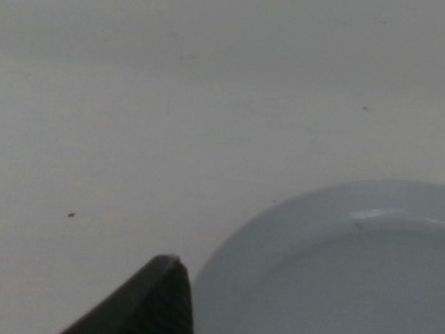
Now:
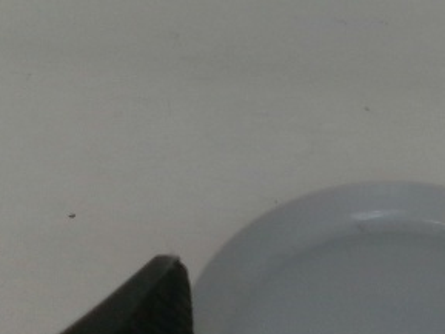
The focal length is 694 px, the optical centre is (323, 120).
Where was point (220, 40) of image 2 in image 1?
[219, 40]
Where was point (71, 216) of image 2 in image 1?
[70, 215]
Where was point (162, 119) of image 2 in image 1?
[161, 119]
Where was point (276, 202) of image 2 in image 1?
[275, 202]
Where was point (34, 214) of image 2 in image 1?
[33, 214]
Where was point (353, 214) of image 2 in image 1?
[352, 214]
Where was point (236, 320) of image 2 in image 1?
[235, 320]
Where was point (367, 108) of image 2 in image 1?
[366, 108]
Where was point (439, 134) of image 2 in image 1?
[438, 134]
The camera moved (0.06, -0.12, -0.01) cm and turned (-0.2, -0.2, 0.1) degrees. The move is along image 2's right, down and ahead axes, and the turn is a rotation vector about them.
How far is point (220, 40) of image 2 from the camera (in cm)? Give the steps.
Match in image 1: (219, 40)
Lens distortion: small
With the camera's turn undone = (219, 40) rotated by (0.2, 0.2, -0.1) degrees = (221, 38)
Shift in y = 38 - 40 = -2 px, too small to triangulate
Depth by eye: about 51.9 cm
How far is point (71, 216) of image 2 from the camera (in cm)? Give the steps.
Match in image 1: (70, 215)
Lens distortion: small
With the camera's turn undone = (70, 215) rotated by (0.2, 0.2, -0.1) degrees = (73, 213)
Shift in y = 213 - 216 = -3 px, too small to triangulate
Depth by eye: about 34.8 cm
